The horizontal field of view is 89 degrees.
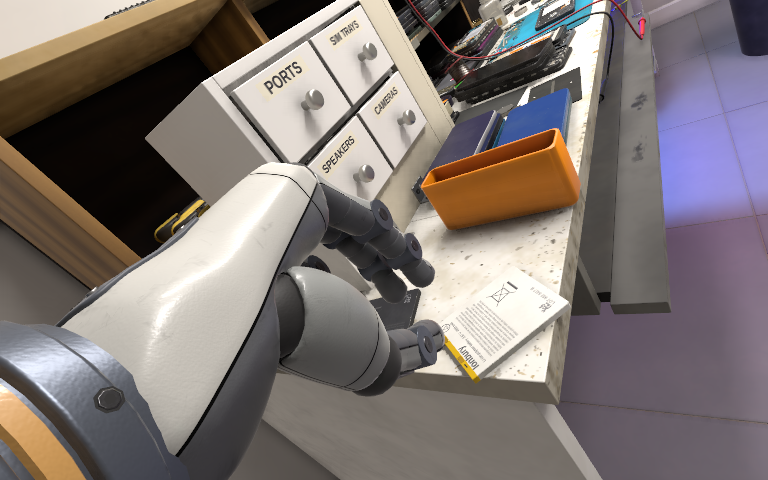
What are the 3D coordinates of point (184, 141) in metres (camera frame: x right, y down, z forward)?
(-0.185, -0.091, 0.361)

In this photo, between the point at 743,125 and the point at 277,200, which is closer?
the point at 277,200

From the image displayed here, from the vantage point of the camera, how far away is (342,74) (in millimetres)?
413

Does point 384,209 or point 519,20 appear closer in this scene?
point 384,209

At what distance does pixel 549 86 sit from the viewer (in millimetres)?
540

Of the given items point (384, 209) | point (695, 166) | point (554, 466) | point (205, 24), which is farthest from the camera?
point (695, 166)

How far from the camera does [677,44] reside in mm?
2028

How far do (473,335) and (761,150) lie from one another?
1515 mm

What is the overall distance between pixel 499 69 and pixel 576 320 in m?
0.81

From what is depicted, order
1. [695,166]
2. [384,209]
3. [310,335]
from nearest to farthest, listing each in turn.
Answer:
[310,335] < [384,209] < [695,166]

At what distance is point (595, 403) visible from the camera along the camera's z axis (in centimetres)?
93.9

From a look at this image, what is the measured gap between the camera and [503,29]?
38.82 inches

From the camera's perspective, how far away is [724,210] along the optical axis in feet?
3.73

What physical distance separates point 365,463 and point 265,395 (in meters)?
0.58

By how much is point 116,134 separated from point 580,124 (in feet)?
2.05

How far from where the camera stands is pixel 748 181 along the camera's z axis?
3.826 feet

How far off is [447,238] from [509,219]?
0.214 ft

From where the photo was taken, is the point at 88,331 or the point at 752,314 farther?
the point at 752,314

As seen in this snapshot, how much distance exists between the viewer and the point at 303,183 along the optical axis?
0.423 feet

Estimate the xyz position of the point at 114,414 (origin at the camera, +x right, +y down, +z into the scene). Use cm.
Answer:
(-4.0, 2.6, 5.7)

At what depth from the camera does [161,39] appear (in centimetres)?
54.2

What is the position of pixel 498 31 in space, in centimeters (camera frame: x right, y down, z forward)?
(27.7, -50.5, 94.2)

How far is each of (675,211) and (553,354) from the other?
1.30 meters
